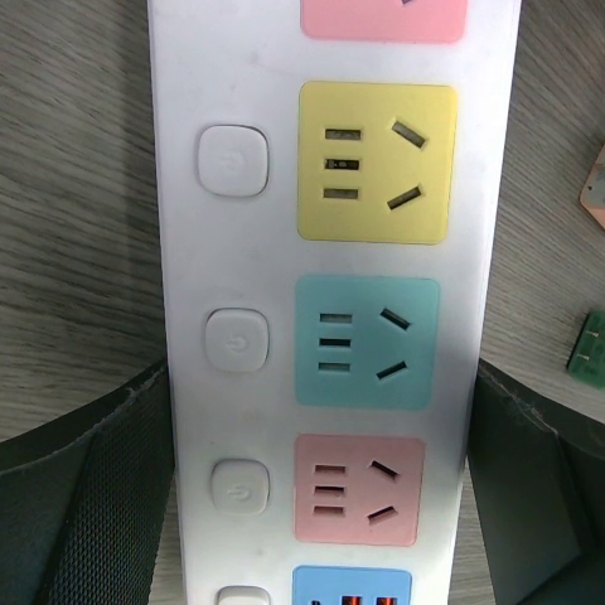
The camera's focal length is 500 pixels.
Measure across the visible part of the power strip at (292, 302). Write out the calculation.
Real size ≈ 7.5 cm
Endpoints: (165, 302), (483, 302)
Size in the image = 483 - 165 = 318 px
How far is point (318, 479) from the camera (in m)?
0.130
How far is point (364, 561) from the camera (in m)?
0.136
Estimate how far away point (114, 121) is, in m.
0.125
